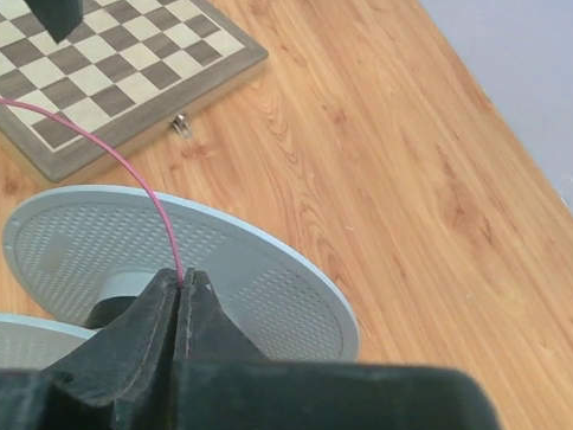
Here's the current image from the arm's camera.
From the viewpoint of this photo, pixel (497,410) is 44.6 cm away.
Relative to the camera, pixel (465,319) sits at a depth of 48.8 cm.
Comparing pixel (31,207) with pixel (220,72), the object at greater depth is pixel (220,72).
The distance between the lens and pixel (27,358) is 17.5 cm.
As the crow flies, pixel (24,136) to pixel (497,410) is 44.6 cm.
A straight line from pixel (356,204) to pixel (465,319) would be 14.1 cm long.
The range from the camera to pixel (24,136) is 38.0 cm.
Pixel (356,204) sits 51.5 cm from the camera.
